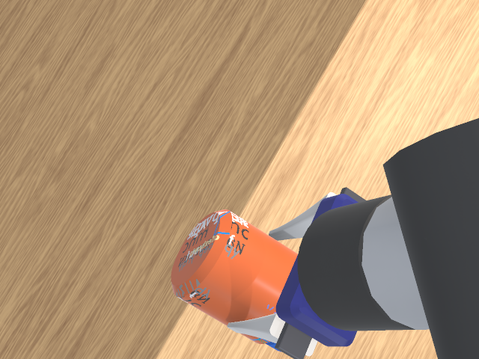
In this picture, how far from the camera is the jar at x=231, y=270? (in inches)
23.9 inches

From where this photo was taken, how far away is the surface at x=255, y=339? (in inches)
25.4 inches

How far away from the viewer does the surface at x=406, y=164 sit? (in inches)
16.0 inches

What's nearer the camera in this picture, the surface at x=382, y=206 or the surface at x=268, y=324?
the surface at x=382, y=206

